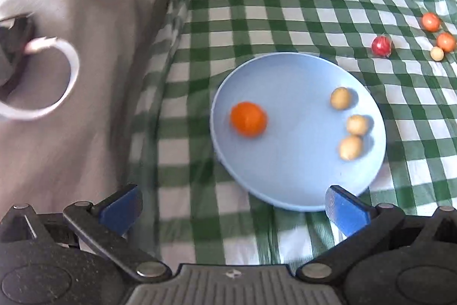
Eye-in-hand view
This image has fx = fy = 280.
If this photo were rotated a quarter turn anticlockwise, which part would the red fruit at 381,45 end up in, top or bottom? top
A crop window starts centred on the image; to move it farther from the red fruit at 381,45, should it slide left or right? left
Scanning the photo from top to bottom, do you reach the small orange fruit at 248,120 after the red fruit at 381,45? yes
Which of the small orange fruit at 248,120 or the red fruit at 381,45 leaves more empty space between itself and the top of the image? the small orange fruit
